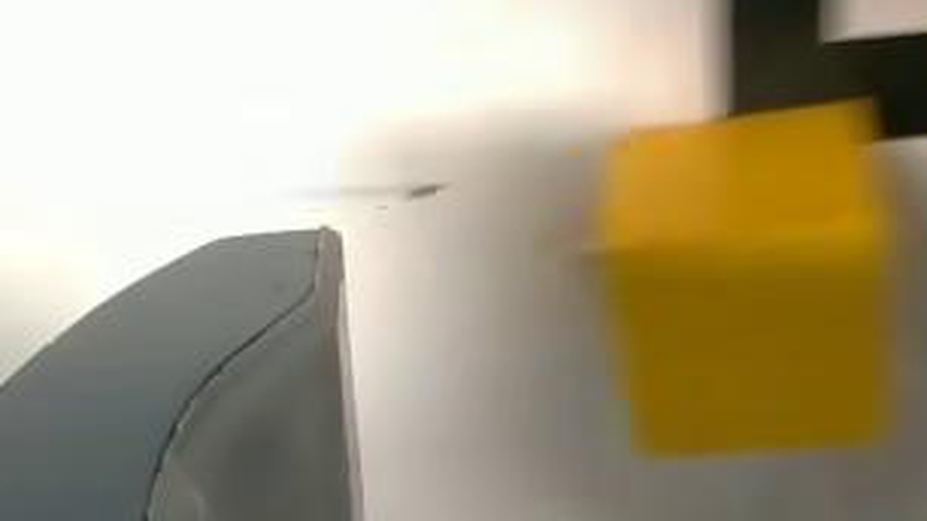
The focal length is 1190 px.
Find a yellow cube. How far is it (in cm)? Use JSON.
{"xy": [746, 228], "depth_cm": 16.9}
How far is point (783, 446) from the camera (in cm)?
18.6
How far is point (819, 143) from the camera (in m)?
0.18
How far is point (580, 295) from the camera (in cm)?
22.5
